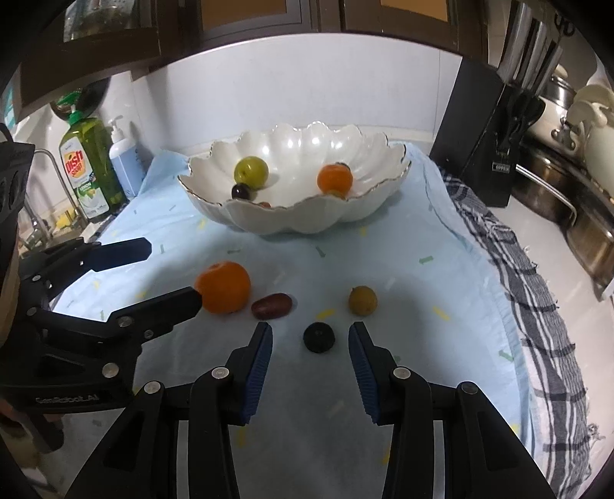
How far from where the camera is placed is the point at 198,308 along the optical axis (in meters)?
0.120

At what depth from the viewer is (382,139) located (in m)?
0.298

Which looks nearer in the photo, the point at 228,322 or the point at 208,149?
the point at 228,322

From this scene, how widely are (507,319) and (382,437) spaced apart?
5.31 inches

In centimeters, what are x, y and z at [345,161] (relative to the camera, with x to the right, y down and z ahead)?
(5.4, -15.8, 33.7)

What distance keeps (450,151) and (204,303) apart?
1.357ft

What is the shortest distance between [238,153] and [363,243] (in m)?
0.258

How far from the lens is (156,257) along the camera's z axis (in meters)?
0.237

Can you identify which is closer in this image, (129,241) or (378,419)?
(378,419)

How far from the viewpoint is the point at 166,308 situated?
0.099 metres

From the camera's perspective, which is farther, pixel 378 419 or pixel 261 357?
pixel 261 357

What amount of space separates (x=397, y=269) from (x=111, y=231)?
1.405 ft

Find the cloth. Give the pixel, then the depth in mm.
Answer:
[384, 269], 202 mm

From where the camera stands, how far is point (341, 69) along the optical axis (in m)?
0.301

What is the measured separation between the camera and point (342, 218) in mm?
208

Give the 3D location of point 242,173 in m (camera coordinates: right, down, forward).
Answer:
(-0.090, -0.120, 0.289)

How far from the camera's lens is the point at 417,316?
16.6 cm

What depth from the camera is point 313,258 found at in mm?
218
